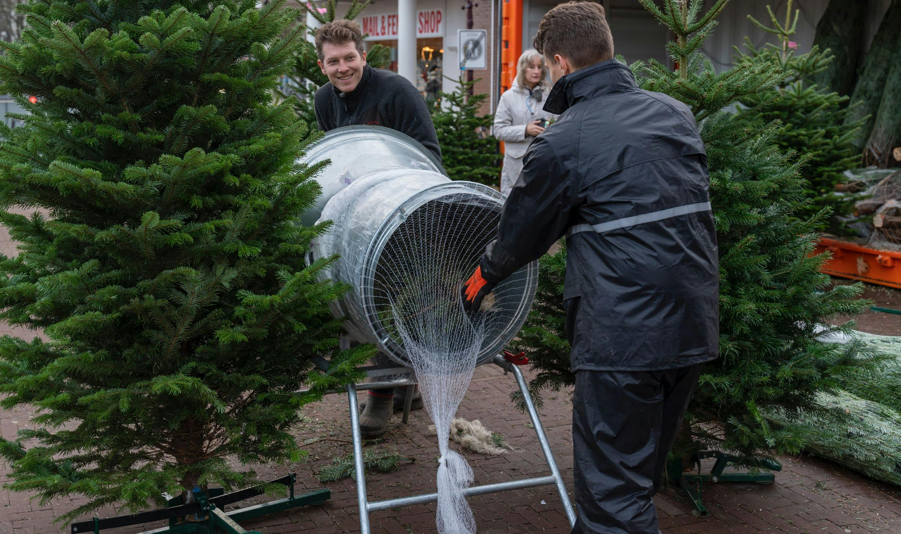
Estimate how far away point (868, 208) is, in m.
8.742
